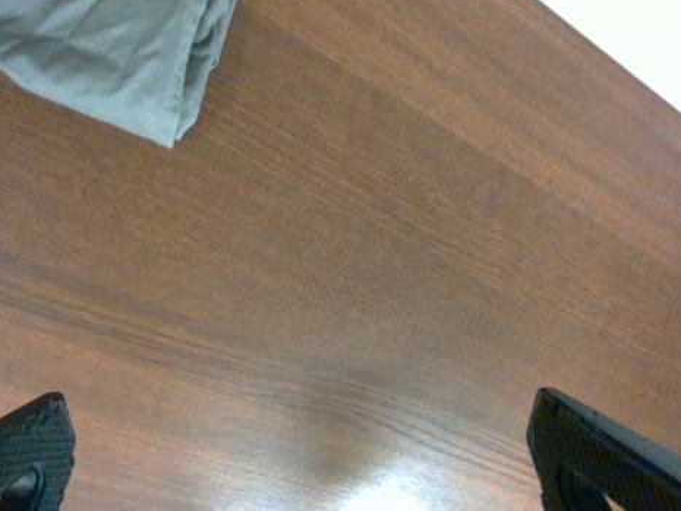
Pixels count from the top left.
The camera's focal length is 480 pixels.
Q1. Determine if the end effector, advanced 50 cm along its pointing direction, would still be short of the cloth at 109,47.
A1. No

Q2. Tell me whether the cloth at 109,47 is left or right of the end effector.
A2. Left

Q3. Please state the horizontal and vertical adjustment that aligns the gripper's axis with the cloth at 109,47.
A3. 12.5 cm left / 5.5 cm up

